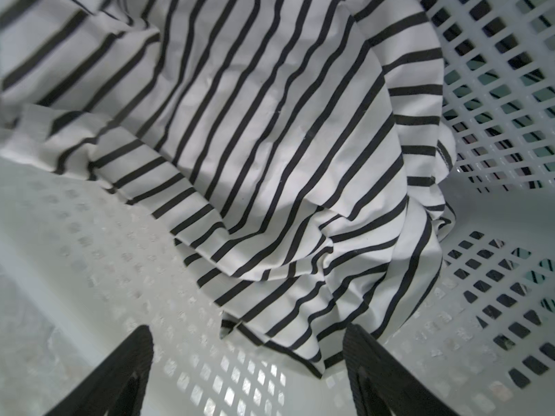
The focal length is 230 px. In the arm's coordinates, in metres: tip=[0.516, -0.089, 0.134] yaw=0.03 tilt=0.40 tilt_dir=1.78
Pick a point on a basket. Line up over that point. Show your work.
Basket: at (498, 90)
Going straight down, the gripper lands at: (249, 277)
Offset right in the image ≈ 0.144 m
Offset up in the image ≈ 0.109 m
Image right, in the arm's axes = (cos(yaw), sin(yaw)) = (cos(0.03), sin(0.03)) = (1.000, 0.030)
Image up, in the arm's axes = (-sin(yaw), cos(yaw)) = (-0.030, 1.000)
Move = offset right * image right + offset up * image up = 0.144 * (1.000, 0.030) + 0.109 * (-0.030, 1.000) = (0.141, 0.113) m
Target = tip + move = (0.516, -0.089) + (0.141, 0.113) = (0.657, 0.024) m
Length of the move = sqrt(0.141^2 + 0.113^2) = 0.181 m
Lined up before moving (within 0.02 m)? 0.181 >= 0.02, so no
